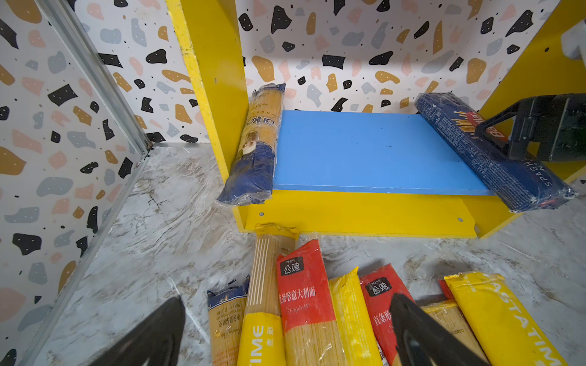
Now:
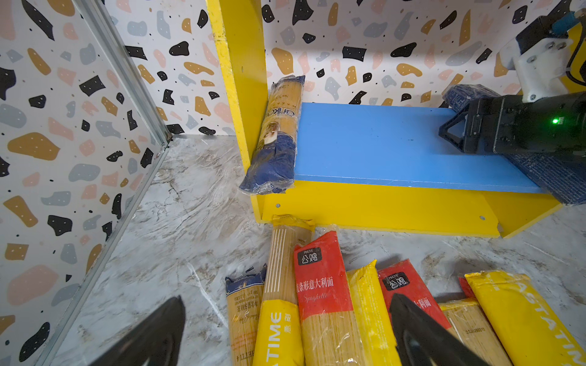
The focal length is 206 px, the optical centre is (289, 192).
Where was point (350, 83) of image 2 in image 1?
[331, 90]
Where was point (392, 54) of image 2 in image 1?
[370, 62]
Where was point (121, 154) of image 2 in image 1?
[96, 165]
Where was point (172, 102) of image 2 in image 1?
[151, 110]
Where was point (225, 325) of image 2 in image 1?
[207, 341]
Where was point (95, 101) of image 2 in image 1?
[67, 111]
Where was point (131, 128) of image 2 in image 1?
[107, 138]
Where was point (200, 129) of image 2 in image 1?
[181, 137]
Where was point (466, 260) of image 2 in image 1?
[446, 262]
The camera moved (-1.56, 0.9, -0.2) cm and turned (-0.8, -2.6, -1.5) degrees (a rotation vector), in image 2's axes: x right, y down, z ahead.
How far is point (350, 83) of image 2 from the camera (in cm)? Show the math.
Same point in image 1: (331, 90)
Lens distortion: small, but non-square pixels can throw off triangulation
Depth by eye ≈ 51.1 cm
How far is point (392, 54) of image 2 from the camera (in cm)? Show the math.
Same point in image 1: (370, 62)
Lens distortion: small, but non-square pixels can throw off triangulation
Depth by eye ≈ 46.2 cm
